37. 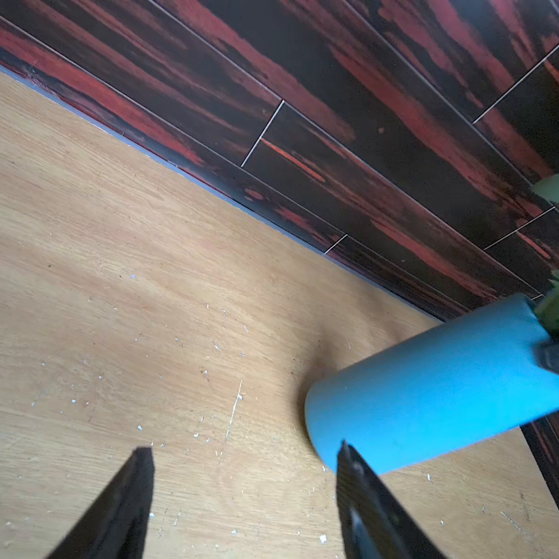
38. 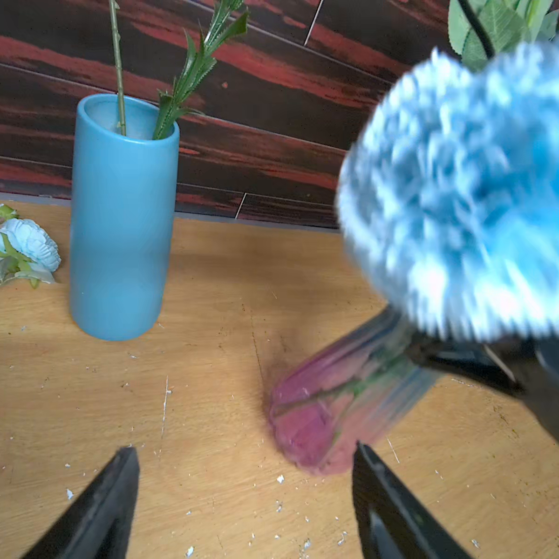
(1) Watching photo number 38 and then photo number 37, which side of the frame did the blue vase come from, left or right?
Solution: left
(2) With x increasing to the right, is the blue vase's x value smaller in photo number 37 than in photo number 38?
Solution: no
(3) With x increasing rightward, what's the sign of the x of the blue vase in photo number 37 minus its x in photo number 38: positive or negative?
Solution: positive
